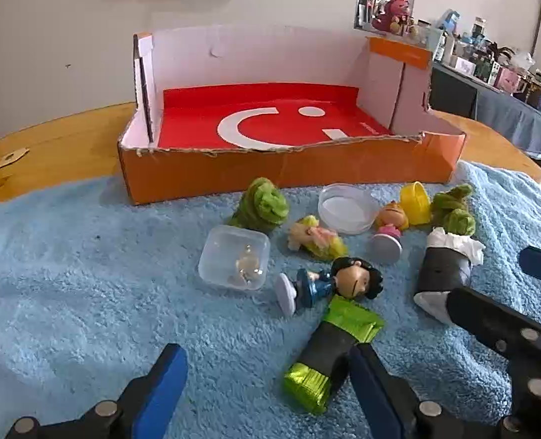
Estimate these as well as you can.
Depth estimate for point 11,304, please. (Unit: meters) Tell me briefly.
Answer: Point 11,304 appears at a camera distance of 0.139 m.
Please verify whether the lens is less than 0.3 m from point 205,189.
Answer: Yes
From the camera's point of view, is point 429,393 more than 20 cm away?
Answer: No
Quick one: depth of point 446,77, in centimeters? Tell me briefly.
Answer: Relative to the camera, point 446,77 sits at a depth of 86.4 cm.
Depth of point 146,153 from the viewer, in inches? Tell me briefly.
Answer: From the viewpoint of this photo, point 146,153 is 7.6 in away.
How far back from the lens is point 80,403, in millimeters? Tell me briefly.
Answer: From the viewpoint of this photo, point 80,403 is 102 mm away.
